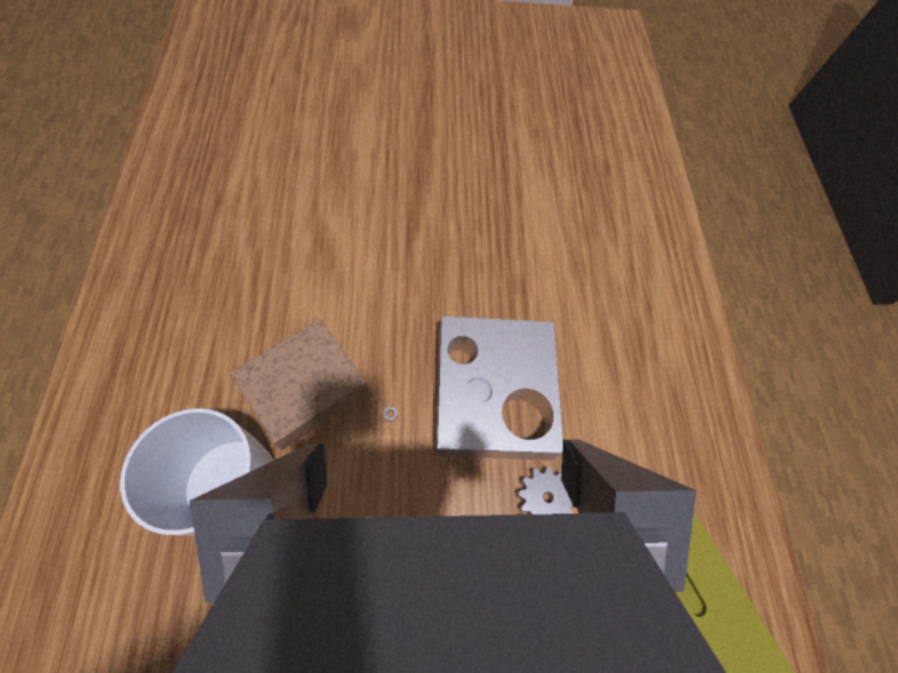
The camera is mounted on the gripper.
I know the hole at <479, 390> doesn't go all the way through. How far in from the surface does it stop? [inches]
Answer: 0.3
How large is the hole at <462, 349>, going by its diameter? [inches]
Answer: 0.9
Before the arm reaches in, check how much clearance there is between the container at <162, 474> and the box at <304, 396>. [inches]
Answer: 0.3
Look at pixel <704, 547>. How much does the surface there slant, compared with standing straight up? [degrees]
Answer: 90
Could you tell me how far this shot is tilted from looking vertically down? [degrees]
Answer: 24
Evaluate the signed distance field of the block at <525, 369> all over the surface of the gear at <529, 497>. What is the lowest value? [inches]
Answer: 0.3
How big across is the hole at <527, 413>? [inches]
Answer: 1.5
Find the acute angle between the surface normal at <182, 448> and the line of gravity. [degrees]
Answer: 88
